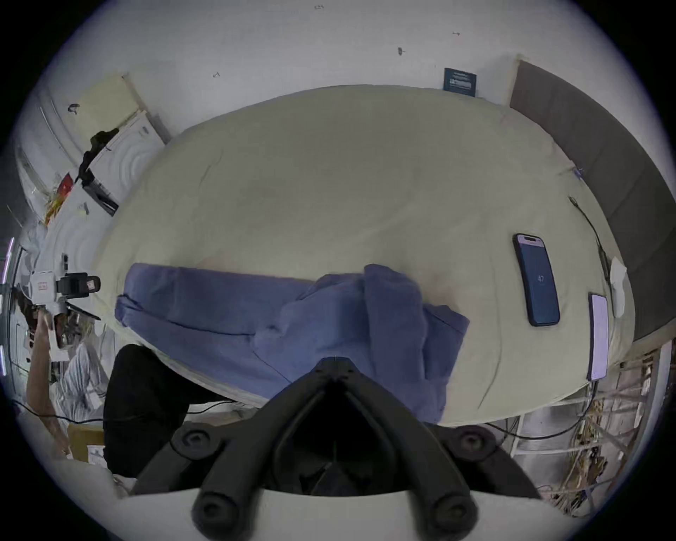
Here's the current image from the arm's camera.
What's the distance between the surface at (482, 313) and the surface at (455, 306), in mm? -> My estimate is 41 mm.
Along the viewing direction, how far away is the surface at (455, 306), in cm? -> Somewhere near 22 cm.
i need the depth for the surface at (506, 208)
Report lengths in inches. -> Approximately 10 in.
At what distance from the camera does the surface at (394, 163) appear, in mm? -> Roughly 335 mm.
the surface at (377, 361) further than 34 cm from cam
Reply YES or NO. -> NO
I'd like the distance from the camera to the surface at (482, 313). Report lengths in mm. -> 207 mm from the camera.
